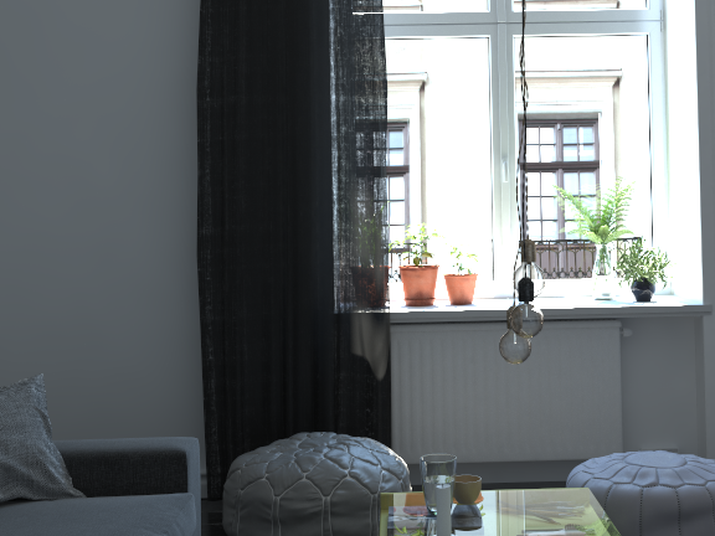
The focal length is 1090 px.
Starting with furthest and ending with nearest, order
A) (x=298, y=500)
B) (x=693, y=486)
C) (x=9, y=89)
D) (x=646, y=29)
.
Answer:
(x=646, y=29) → (x=9, y=89) → (x=298, y=500) → (x=693, y=486)

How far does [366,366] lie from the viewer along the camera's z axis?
15.0ft

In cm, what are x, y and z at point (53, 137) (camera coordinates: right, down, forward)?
(-129, -56, 470)

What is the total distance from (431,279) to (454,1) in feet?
4.39

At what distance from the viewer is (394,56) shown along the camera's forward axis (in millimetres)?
5115

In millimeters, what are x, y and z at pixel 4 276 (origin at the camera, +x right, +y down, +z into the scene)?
(-1491, 27, 4744)

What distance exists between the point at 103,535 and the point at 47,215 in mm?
2117

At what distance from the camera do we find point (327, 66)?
450cm

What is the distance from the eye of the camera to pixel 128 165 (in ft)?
15.4

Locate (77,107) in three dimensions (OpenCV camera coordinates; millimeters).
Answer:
(-1190, -688, 4690)

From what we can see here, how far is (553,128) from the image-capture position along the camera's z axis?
5108mm

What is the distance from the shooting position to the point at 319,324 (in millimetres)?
4551

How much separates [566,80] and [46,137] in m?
2.37

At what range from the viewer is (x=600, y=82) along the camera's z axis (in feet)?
16.7

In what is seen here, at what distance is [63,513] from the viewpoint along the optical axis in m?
3.15

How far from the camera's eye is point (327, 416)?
4561 millimetres

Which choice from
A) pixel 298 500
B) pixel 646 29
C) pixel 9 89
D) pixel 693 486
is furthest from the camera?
pixel 646 29

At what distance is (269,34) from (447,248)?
4.45ft

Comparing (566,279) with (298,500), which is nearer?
(298,500)

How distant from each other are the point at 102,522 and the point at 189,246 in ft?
6.06

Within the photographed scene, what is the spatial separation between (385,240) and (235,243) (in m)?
0.62

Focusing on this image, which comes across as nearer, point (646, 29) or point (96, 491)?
point (96, 491)

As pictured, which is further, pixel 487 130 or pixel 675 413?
pixel 487 130
